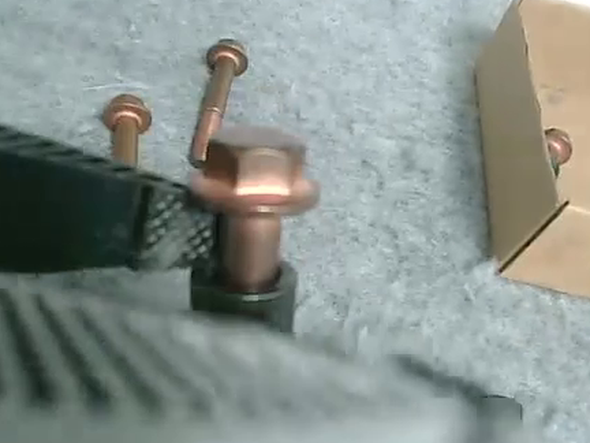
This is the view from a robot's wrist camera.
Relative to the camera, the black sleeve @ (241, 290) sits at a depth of 0.100m.
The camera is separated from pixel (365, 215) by 0.284m.
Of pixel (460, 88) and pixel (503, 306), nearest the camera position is pixel (503, 306).
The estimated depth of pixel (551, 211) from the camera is 0.246m.
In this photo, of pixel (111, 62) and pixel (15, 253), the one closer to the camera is pixel (15, 253).
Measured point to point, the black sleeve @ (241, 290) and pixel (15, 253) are 0.035m apart.
